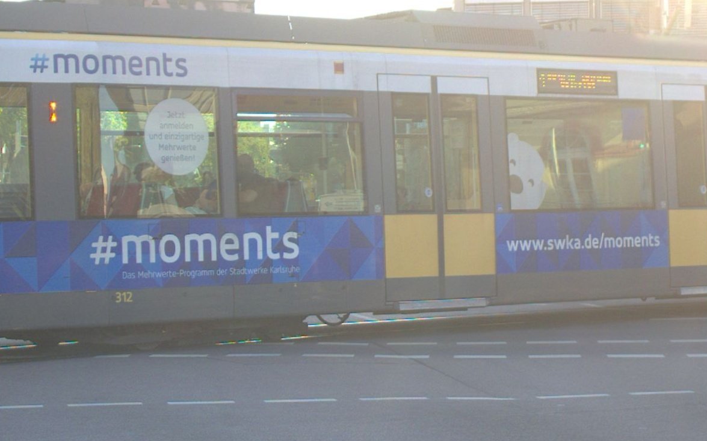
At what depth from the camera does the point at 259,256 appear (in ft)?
65.7

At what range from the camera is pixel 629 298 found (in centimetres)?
2320

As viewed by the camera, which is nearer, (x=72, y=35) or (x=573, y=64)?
(x=72, y=35)

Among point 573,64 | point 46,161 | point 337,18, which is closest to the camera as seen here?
point 46,161

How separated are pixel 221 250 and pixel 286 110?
166 cm

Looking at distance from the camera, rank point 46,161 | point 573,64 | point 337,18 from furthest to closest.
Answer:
1. point 573,64
2. point 337,18
3. point 46,161

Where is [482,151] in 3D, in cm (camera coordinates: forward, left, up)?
(2192, -138, 73)

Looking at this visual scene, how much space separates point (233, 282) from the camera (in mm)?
19832

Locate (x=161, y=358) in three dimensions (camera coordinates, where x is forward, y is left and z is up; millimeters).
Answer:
(18914, 1764, -1262)

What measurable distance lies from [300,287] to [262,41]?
2.46m

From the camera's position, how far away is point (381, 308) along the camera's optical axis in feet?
68.9

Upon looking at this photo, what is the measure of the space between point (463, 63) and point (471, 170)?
114 cm

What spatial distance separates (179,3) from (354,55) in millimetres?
1965

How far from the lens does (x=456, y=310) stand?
2192 cm

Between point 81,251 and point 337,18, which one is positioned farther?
point 337,18

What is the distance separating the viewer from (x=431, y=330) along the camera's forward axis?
22.4m

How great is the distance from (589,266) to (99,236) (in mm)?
6289

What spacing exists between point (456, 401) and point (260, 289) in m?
5.22

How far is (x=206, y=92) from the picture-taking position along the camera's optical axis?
19654 mm

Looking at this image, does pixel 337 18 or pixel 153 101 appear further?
pixel 337 18

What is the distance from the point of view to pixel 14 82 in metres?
18.6

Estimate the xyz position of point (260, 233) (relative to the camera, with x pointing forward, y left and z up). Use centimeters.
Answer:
(2005, 90, -12)

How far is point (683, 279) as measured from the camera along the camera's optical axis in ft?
77.9
